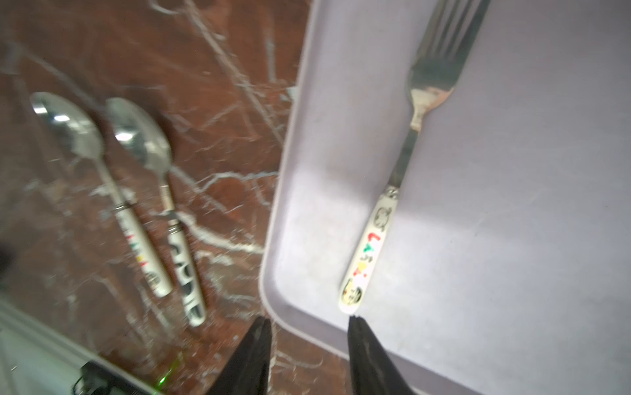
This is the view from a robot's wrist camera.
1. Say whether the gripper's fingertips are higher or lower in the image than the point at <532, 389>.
Higher.
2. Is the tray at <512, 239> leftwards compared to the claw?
No.
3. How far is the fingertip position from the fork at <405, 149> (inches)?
3.9 inches.
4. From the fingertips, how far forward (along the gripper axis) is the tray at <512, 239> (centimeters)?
3.7 centimeters.
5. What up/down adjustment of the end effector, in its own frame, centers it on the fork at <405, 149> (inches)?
Up by 2.2 inches.
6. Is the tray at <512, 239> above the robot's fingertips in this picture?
Yes.
